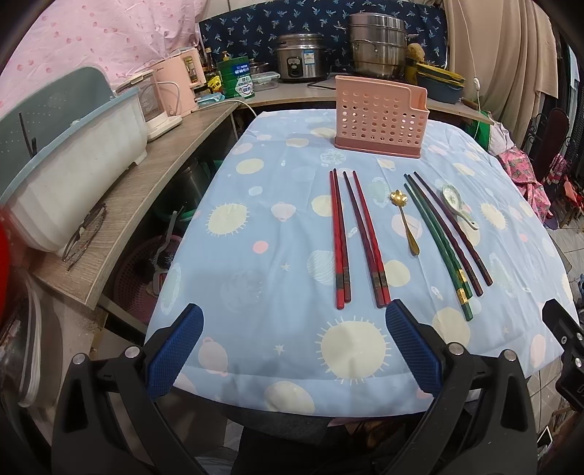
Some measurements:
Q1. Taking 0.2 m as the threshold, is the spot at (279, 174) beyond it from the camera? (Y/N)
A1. Y.

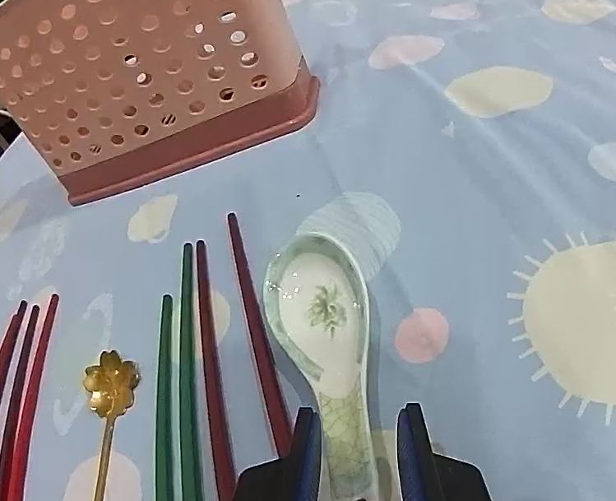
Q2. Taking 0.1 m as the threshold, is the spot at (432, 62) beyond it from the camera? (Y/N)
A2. Y.

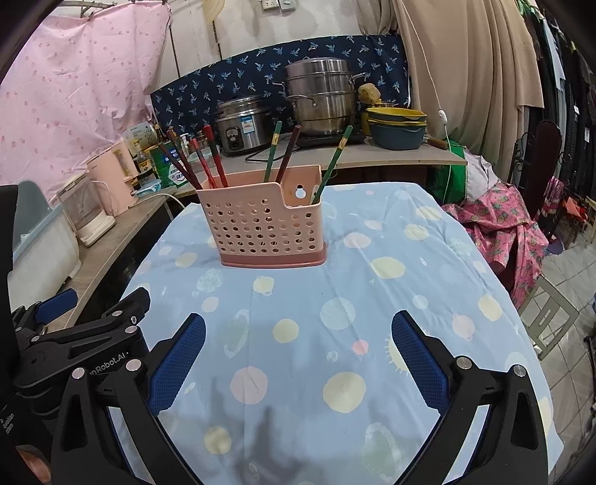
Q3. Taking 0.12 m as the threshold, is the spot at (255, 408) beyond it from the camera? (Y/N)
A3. Y.

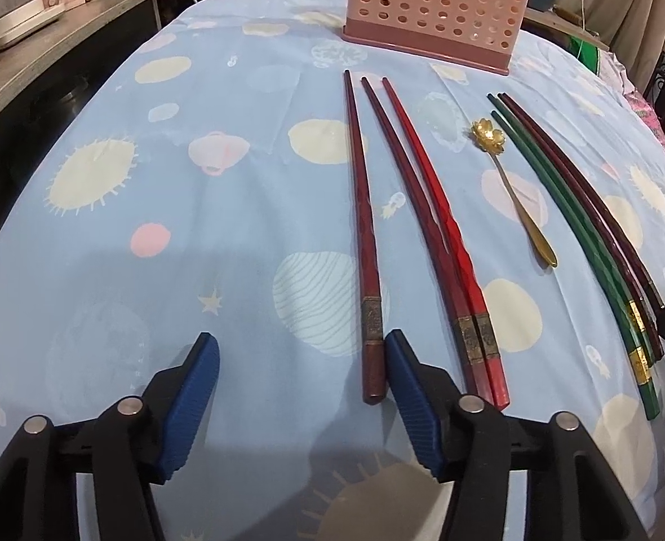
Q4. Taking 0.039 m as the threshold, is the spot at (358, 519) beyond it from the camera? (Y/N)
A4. Y.

